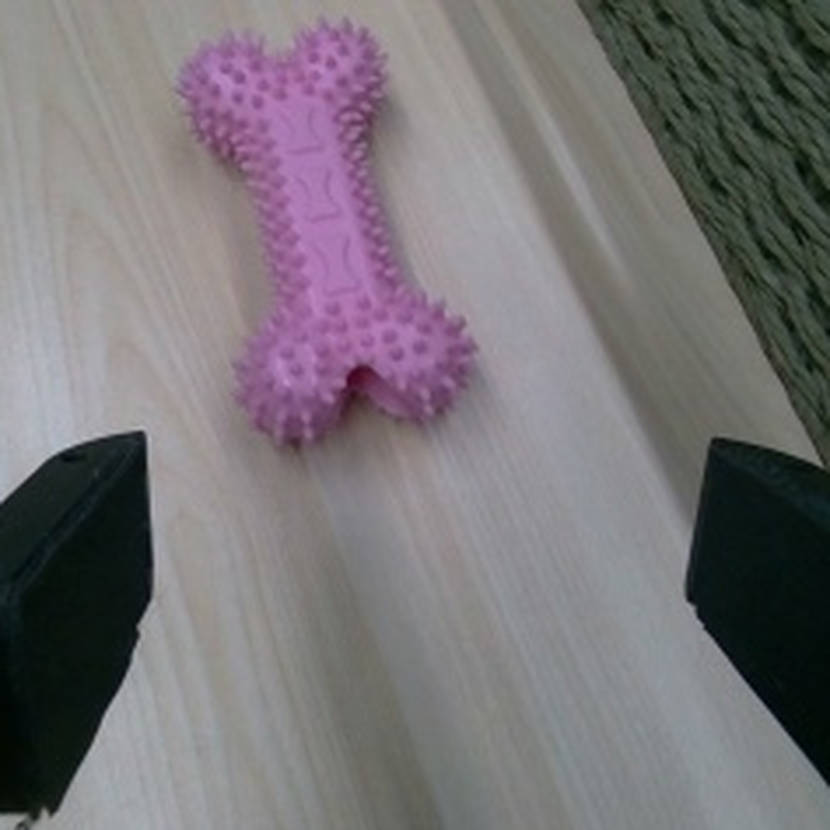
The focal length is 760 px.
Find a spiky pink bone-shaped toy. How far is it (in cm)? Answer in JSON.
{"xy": [355, 334], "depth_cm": 17.9}
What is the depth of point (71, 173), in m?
0.224
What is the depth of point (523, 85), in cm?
23.7
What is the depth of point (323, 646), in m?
0.183
